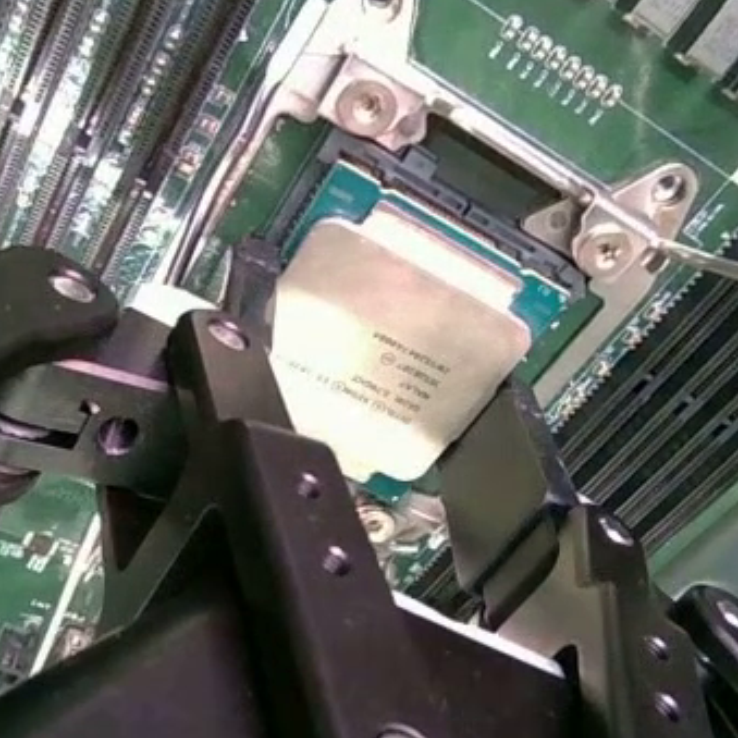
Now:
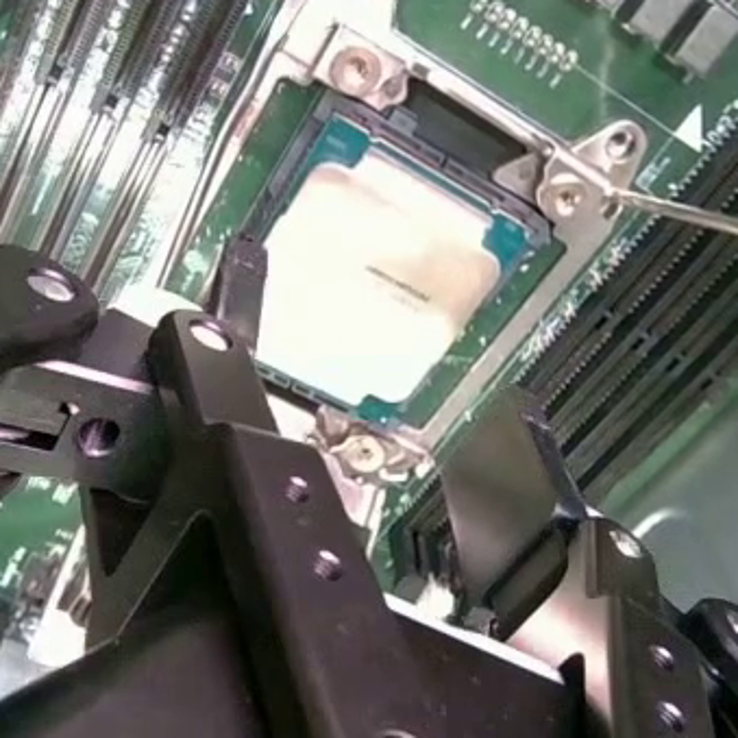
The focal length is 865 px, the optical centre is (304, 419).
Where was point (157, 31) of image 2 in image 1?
[136, 61]
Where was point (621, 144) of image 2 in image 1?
[669, 188]
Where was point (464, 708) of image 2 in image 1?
on the gripper
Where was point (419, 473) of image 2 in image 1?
[431, 544]
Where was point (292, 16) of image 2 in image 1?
[294, 44]
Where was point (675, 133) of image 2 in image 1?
[732, 177]
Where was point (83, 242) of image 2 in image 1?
hidden
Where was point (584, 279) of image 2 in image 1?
[621, 337]
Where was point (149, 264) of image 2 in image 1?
hidden
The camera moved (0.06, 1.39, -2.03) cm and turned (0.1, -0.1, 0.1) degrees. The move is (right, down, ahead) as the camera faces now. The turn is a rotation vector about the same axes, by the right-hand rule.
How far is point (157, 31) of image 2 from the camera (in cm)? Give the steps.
Match in image 1: (136, 61)
Lens distortion: small
Corrected for the turn = (136, 61) rotated by (-0.1, 0.1, -0.1) degrees = (137, 63)
Disparity in y = 63 - 31 = 32 px
Pixels from centre = 63 - 419 = -356 px
Depth = (focal length * move down - pixels from centre * move ahead) / disparity = (865 * 1.39 - (-356) * (-2.03)) / 32 = (1202.35 - 722.68) / 32 = 479.67 / 32 = 15.0 cm
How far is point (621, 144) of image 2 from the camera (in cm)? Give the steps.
Match in image 1: (669, 188)
Lens distortion: small
Corrected for the turn = (669, 188) rotated by (-0.1, 0.1, -0.1) degrees = (670, 189)
Disparity in x = 670 - 621 = 49 px
Pixels from centre = 670 - 304 = 366 px
Depth = (focal length * move right - pixels from centre * move ahead) / disparity = (865 * 0.06 - 366 * (-2.03)) / 49 = (51.9 - (-742.98)) / 49 = 794.88 / 49 = 16.2 cm
